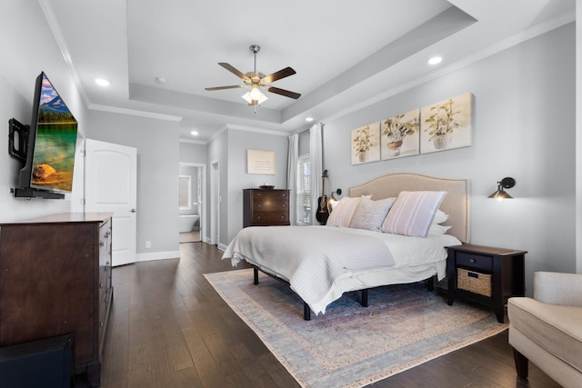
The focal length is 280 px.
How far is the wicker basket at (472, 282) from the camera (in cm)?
263.1
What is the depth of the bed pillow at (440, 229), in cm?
321.9
